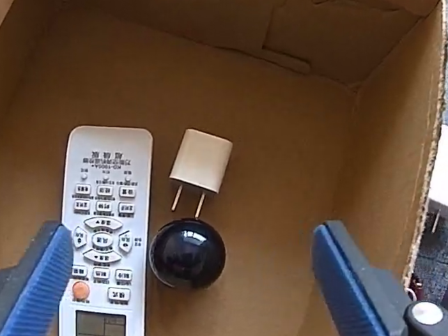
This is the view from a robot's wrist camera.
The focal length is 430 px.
If a robot sorting these two by position mixed up its rule and ordered them left-to-right instead of right-to-left, which comes first, the white remote or the glossy black ball?
Answer: the white remote
Suppose the photo is turned upside down. Does the white remote end up nearer the bottom than the white plug charger?
Answer: no
If you number the objects in this photo along a horizontal line so that the white remote gets a smaller number than the glossy black ball, do you start counting from the right or left?
Answer: left
Cropping away the lower part of the picture bit by bit, which of the white remote or the white plug charger is the last to remain?
Answer: the white plug charger
